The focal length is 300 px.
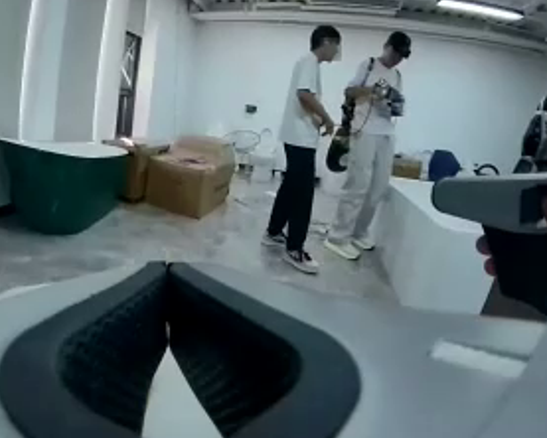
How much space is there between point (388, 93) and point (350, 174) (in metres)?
0.651

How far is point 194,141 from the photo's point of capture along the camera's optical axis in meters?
2.894

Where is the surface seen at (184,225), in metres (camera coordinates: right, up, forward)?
(-0.704, -0.075, 2.416)

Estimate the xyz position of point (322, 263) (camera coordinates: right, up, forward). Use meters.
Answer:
(0.361, -0.325, 2.362)

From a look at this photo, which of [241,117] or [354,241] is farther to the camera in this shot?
[241,117]

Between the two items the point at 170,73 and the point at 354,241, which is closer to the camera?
the point at 354,241

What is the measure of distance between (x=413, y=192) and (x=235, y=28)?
3.709 metres

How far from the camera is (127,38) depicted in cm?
276.9

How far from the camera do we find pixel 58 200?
4.972ft

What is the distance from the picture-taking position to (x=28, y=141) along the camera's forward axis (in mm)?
1636

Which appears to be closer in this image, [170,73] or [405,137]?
[170,73]

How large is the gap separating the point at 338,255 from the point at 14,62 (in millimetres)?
2927

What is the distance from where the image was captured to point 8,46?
4.217ft

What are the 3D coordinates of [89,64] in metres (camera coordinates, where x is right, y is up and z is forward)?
(-1.706, 1.445, 2.218)

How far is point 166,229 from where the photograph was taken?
2.268m

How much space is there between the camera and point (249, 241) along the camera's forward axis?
8.046 ft

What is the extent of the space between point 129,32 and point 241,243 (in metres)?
2.736

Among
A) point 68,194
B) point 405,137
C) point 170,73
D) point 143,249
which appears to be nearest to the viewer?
point 68,194

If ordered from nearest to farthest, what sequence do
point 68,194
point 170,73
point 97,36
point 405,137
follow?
point 68,194 → point 97,36 → point 170,73 → point 405,137

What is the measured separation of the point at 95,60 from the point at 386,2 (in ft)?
12.300

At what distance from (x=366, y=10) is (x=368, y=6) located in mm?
120

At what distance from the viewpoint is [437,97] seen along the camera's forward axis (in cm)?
437.2

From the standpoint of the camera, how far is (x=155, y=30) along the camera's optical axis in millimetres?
3025
